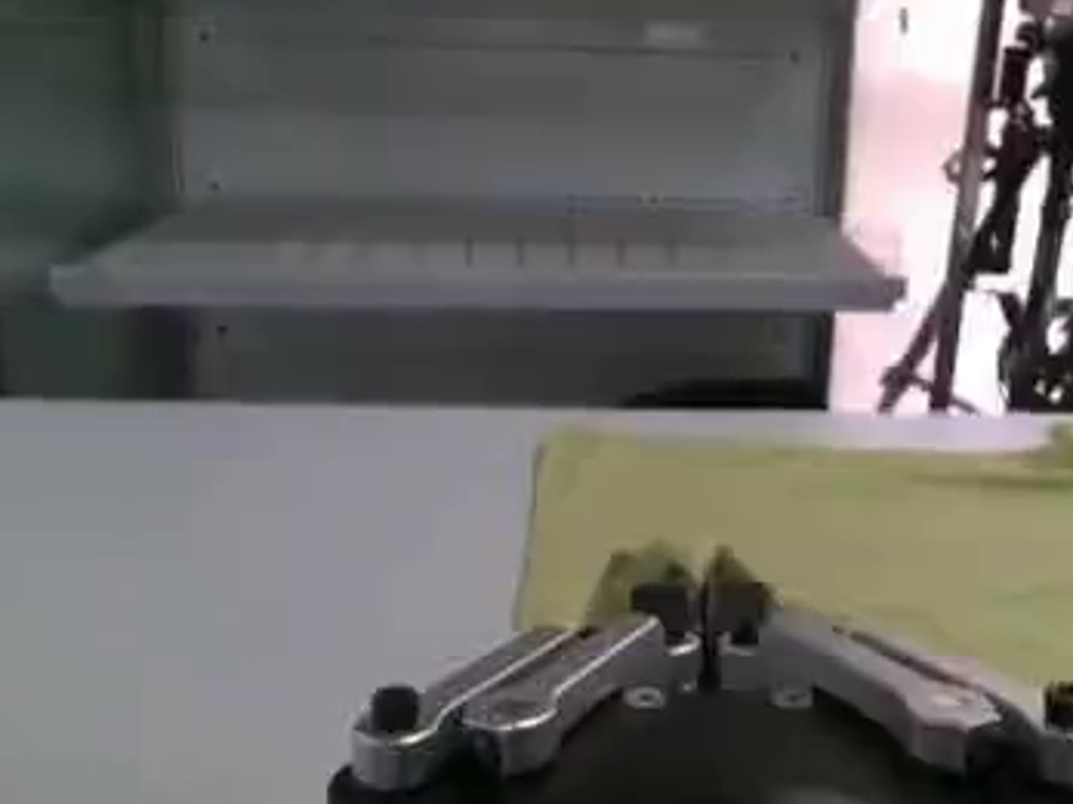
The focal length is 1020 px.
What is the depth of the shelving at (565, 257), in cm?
114.3
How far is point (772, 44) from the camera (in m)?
1.379
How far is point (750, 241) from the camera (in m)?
1.250
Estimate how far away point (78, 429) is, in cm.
52.8
